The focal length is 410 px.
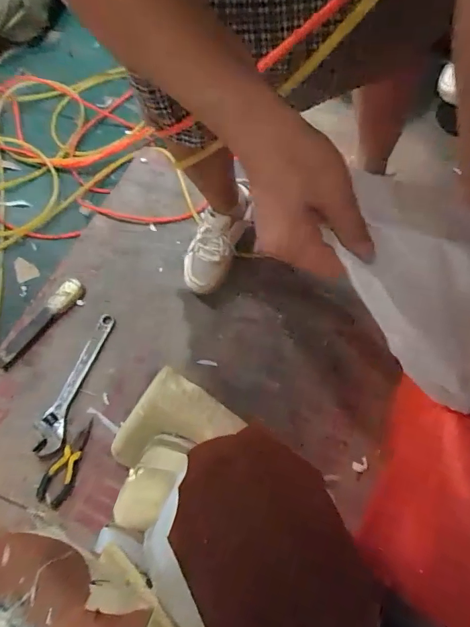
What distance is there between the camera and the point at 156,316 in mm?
843

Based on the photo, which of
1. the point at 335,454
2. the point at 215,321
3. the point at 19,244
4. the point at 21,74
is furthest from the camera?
the point at 21,74

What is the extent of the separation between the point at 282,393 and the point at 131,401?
29.1 cm

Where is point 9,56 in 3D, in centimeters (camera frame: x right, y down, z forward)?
(-65.8, -75.3, 120.9)

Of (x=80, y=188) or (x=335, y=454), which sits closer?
(x=335, y=454)

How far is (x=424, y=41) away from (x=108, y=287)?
0.661 metres

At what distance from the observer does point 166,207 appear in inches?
36.11

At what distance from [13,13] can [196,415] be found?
4.494ft

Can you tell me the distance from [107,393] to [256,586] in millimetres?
476

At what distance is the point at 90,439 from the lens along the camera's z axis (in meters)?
0.760

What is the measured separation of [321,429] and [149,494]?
1.185ft

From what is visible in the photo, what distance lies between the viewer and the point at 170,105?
50.1 centimetres

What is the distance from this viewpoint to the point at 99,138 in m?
1.149

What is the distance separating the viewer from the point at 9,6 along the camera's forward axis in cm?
122.2

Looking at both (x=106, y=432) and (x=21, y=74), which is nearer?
(x=106, y=432)

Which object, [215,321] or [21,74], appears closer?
[215,321]

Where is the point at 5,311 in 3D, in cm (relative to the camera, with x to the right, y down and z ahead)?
(-52.0, -0.4, 93.5)

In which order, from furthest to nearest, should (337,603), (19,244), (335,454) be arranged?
1. (19,244)
2. (335,454)
3. (337,603)

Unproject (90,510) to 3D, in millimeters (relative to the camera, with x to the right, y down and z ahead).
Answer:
(-253, 346, 726)

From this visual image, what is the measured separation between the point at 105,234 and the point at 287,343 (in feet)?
1.497

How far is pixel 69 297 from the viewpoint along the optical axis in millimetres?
838

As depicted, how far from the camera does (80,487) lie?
2.393ft

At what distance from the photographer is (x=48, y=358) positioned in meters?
0.802
